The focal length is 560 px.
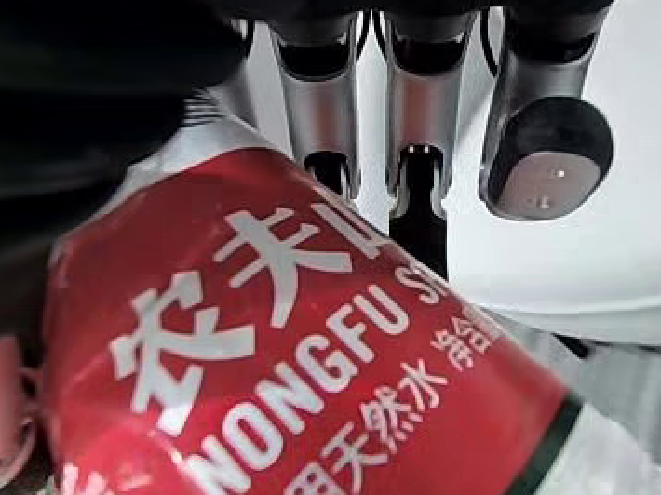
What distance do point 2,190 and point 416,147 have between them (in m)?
0.093

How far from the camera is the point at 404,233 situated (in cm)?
12.8

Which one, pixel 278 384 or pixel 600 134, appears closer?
pixel 278 384

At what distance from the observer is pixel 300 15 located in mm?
70

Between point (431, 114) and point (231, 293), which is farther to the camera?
point (431, 114)

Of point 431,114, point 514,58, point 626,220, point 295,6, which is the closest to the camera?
point 295,6

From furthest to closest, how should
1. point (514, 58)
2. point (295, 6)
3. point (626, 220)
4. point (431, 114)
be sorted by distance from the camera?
point (626, 220) > point (431, 114) > point (514, 58) > point (295, 6)

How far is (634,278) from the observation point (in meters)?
0.459

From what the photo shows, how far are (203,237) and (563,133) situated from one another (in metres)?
0.065

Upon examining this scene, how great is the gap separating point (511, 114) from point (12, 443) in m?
0.092

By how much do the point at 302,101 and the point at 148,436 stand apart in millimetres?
81

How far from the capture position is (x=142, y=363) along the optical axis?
0.074 metres

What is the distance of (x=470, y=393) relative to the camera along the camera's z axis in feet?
0.232

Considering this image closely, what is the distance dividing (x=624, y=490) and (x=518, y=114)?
0.209 feet

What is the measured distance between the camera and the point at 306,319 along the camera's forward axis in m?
0.074

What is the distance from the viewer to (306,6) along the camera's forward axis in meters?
0.067

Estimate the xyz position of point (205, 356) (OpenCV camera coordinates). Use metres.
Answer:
(-0.015, 0.013, 0.072)

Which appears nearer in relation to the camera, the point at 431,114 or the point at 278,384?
the point at 278,384

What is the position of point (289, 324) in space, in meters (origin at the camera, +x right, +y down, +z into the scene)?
(-0.005, 0.010, 0.073)

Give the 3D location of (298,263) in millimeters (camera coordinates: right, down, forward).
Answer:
(-4, 2, 78)

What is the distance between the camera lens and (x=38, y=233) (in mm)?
64

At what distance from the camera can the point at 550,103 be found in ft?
0.321
